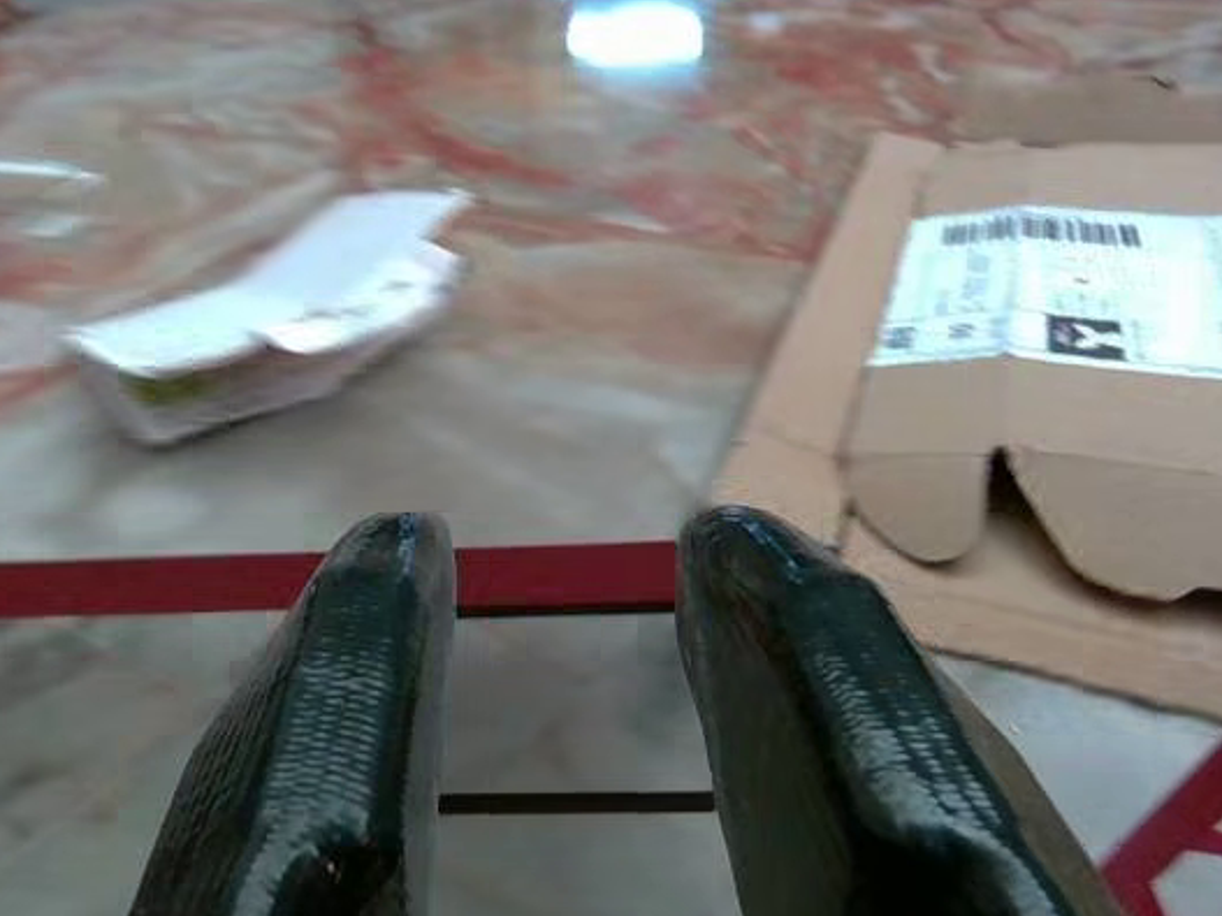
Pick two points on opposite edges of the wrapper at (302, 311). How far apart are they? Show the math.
True size ≈ 10.8 cm
Endpoints: (103, 407), (439, 246)
Apparent size = sqrt((439 - 103)^2 + (407 - 246)^2) = 373 px
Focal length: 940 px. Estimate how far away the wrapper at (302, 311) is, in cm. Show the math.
Depth = focal length * true size / apparent size = 940 * 10.8 / 373 = 27.2 cm
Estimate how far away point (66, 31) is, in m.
0.80
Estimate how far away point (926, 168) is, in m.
0.35
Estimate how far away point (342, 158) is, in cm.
43.6
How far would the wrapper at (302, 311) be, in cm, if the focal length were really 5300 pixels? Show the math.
Depth = focal length * true size / apparent size = 5300 * 10.8 / 373 = 153.5 cm
